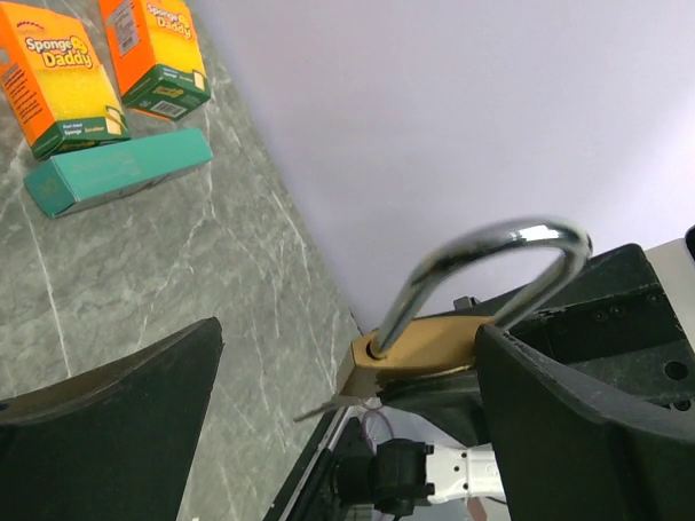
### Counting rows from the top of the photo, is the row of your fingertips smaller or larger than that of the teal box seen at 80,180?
Larger

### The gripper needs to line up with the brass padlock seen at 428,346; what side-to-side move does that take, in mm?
29 mm right

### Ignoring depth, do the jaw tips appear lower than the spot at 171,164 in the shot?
Yes

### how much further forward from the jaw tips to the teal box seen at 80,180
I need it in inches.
About 8.6 in

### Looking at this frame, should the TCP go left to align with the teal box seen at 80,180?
Yes

